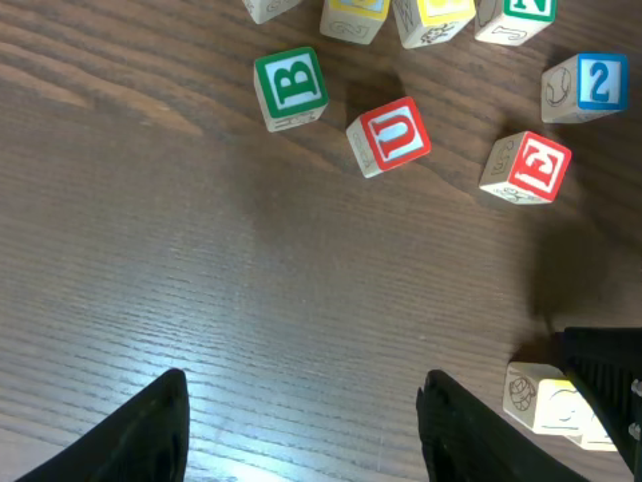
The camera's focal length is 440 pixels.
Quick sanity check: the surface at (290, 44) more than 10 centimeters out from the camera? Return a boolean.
true
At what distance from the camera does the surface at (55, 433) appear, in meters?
Around 0.225 meters.
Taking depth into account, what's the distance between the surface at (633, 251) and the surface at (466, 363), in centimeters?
The distance is about 12.9 centimeters.
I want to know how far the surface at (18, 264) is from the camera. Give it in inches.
Approximately 8.6 inches.
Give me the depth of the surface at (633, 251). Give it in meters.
0.279 meters, roughly.
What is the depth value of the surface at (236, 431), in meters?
0.241 meters, roughly.
